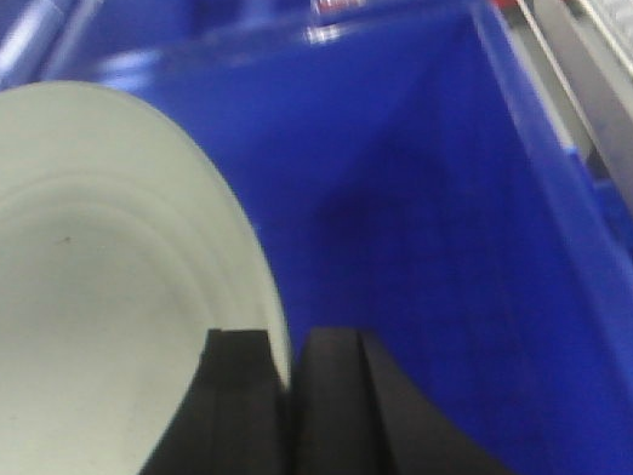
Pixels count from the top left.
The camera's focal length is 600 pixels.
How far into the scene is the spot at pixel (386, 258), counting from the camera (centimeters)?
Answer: It's about 48.6 cm away.
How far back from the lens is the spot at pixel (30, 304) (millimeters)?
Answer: That's 183 mm.
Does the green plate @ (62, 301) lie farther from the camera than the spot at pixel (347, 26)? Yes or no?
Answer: No
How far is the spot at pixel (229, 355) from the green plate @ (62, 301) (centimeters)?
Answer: My estimate is 9.6 cm.
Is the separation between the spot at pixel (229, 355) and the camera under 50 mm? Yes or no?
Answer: No
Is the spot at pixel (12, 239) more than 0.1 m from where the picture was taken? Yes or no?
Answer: Yes
